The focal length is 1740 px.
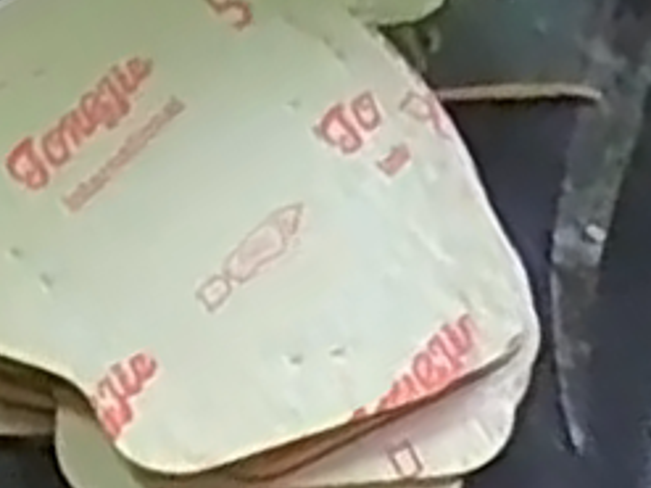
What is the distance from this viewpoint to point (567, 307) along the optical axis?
0.399 meters

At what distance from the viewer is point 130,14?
373mm

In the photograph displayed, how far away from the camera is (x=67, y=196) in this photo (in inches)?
13.87

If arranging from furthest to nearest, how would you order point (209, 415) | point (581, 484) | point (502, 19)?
point (502, 19)
point (581, 484)
point (209, 415)

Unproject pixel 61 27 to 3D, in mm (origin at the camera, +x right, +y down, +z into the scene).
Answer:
(-56, -46, 369)

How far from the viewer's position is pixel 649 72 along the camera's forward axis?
0.426 m

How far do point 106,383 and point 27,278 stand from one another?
2.7 cm

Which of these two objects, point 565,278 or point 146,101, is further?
point 565,278

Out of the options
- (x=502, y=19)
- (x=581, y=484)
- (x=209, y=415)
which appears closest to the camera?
(x=209, y=415)

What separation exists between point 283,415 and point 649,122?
0.436 ft

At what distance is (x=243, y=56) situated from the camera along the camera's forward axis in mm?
372

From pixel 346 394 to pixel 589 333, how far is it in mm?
77

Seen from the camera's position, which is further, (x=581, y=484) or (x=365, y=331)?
(x=581, y=484)

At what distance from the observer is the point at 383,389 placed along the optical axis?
0.343 metres

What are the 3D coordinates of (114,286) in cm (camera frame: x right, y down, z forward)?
(-4.2, 0.8, 34.5)

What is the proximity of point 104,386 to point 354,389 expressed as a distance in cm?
4.9

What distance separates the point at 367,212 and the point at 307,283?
0.81 inches

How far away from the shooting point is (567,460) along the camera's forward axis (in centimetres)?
38.4

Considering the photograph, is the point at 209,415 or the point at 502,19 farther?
the point at 502,19

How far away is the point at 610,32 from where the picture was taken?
1.394 feet

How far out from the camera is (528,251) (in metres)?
0.403

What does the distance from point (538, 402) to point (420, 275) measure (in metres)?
0.053

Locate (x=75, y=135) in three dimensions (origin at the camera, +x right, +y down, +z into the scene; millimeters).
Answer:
(-52, -22, 358)
